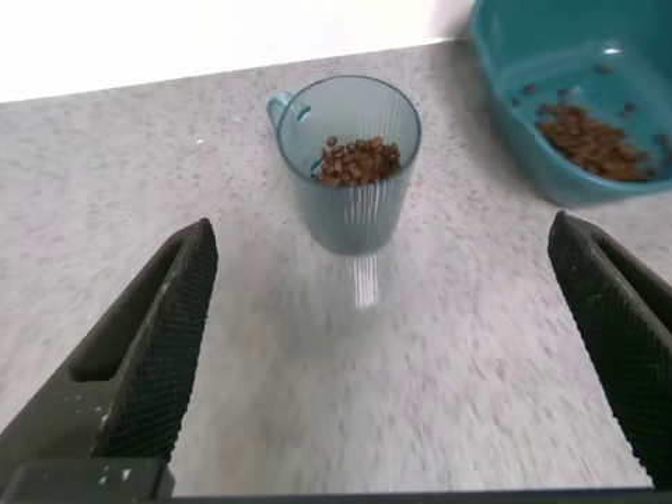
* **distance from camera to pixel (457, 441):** 28.8 centimeters
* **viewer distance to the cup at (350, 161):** 32.3 centimeters
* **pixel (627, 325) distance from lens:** 8.7 centimeters
